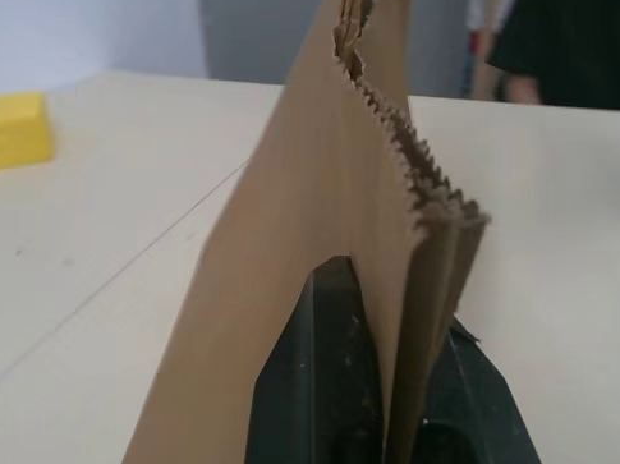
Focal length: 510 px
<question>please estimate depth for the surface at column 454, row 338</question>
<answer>69 mm.</answer>
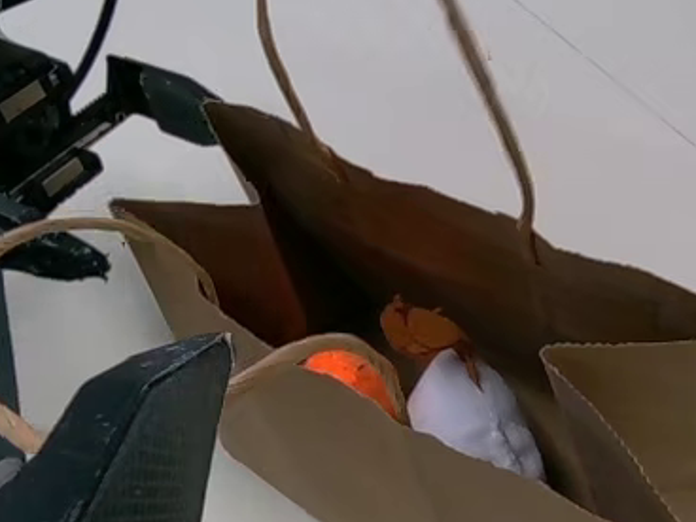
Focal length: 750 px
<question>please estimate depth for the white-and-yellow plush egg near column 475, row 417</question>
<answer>265 mm.</answer>
